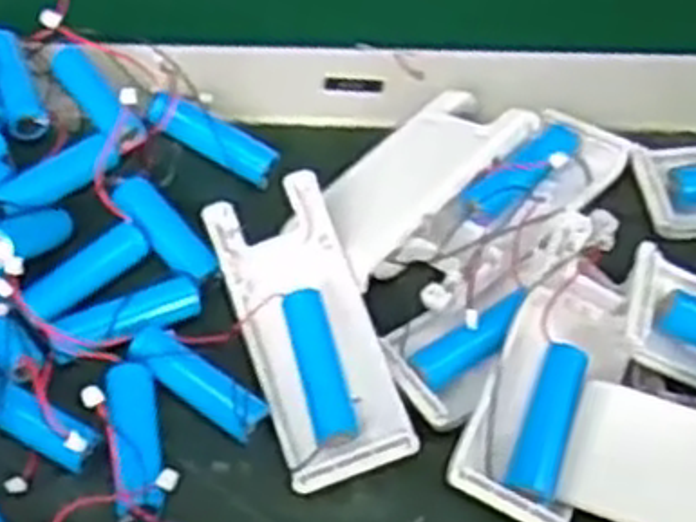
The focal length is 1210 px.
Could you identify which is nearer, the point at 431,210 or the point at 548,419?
the point at 548,419

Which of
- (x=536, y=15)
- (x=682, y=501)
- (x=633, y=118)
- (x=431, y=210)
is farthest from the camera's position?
(x=536, y=15)

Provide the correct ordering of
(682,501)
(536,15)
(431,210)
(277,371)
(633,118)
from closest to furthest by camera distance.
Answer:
(682,501) < (277,371) < (431,210) < (633,118) < (536,15)

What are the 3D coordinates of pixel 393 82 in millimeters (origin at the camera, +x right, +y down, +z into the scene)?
(17, -70, 479)

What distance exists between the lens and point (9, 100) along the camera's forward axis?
0.438m

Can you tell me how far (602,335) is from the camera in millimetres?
398

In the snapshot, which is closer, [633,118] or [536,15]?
[633,118]

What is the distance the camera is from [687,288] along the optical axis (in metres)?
0.396

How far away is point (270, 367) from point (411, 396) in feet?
0.150

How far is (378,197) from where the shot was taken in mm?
421

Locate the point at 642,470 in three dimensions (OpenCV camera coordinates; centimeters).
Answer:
(8.6, 6.1, 35.3)

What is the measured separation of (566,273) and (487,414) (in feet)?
0.183

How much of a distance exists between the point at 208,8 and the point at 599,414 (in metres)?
0.673

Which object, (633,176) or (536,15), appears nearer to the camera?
(633,176)

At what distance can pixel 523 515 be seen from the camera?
0.359m

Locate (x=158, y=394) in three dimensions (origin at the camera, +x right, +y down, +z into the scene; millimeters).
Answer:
(-60, 42, 381)

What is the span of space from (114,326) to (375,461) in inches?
3.77

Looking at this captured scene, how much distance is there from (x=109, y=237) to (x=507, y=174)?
14.1 cm

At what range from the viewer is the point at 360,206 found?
419 mm

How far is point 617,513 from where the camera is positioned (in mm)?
355

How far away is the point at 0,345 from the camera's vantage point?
1.224 feet

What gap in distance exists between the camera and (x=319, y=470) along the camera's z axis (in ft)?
1.193

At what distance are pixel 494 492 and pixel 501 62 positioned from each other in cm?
19.0
